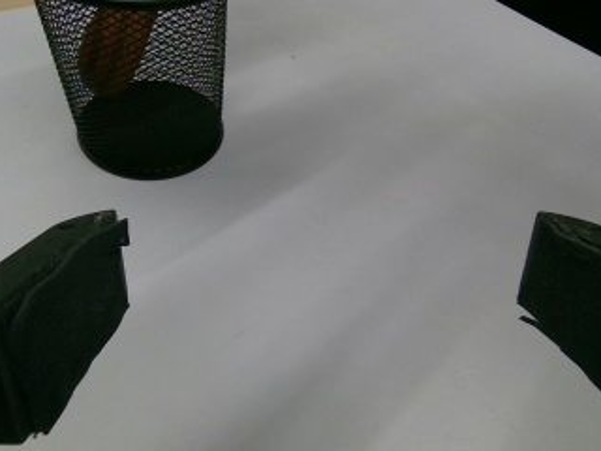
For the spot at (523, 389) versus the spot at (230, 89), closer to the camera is the spot at (523, 389).
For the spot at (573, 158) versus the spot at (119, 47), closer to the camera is the spot at (119, 47).
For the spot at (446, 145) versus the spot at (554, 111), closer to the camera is the spot at (446, 145).
